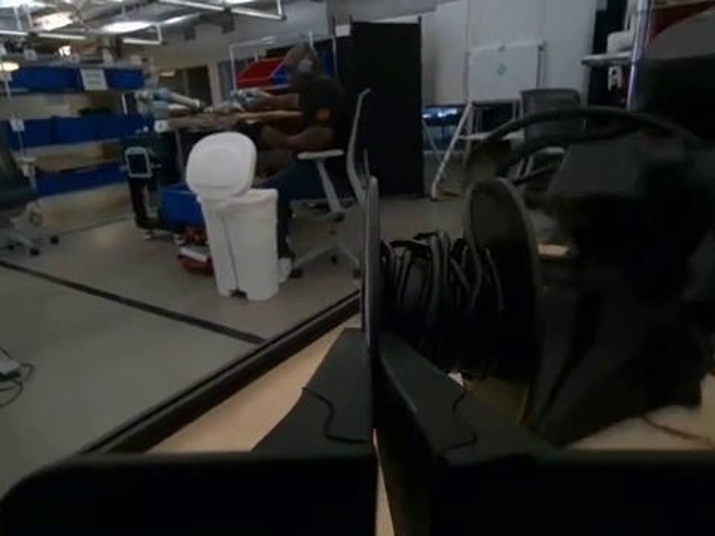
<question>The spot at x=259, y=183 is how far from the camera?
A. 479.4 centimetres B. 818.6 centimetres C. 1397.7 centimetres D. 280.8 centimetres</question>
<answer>D</answer>
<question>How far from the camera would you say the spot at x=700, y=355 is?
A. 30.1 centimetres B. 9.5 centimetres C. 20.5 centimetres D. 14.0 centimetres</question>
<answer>C</answer>
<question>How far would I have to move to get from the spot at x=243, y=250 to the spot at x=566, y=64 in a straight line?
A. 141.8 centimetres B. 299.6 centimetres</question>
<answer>B</answer>
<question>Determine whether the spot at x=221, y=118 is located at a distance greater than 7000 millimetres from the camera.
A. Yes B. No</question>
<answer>B</answer>
